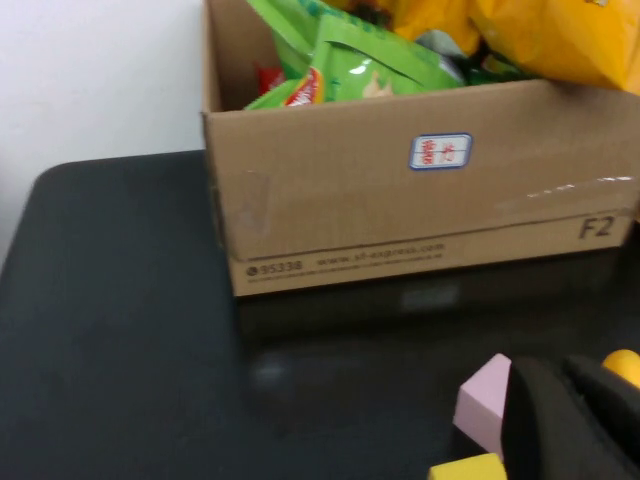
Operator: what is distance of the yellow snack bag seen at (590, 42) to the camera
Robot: about 33.8 cm
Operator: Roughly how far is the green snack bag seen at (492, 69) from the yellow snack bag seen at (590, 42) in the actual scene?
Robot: about 9.3 cm
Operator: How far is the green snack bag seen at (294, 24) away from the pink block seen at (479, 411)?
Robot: about 26.7 cm
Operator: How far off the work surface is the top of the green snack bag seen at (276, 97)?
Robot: about 16.4 cm
